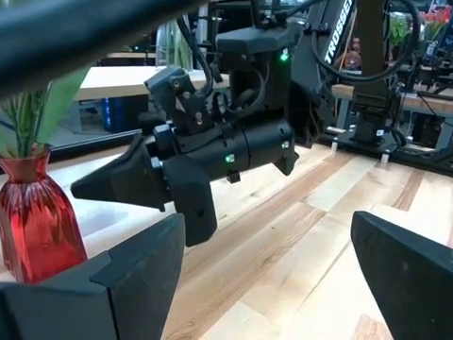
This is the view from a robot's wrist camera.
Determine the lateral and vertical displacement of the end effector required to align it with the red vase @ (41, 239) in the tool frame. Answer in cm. 17.4 centimetres left / 7.9 centimetres down
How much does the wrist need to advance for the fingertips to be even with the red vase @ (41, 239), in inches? 4.5 inches
